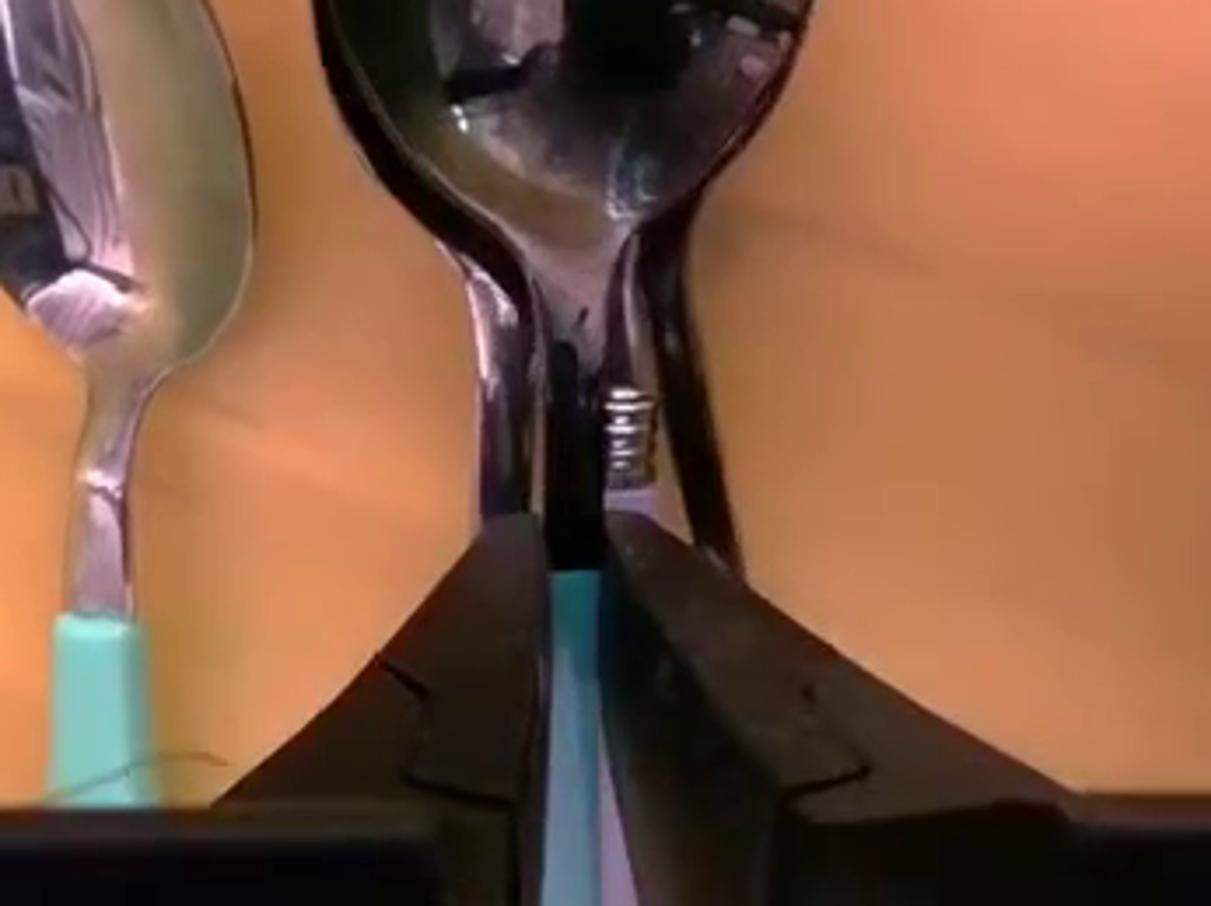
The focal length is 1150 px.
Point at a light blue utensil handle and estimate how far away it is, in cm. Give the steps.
Pixel: (106, 774)
Edge pixels: (54, 710), (148, 710)
Size in pixels = 148 - 54 = 94 px
Physical size ~ 1.1 cm
Depth = focal length * physical size / size in pixels = 1150 * 1.1 / 94 = 13.5 cm
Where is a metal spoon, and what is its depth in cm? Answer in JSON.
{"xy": [82, 71], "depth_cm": 11.5}
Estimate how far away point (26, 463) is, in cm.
14.4
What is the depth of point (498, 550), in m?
0.096
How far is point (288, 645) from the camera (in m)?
0.141
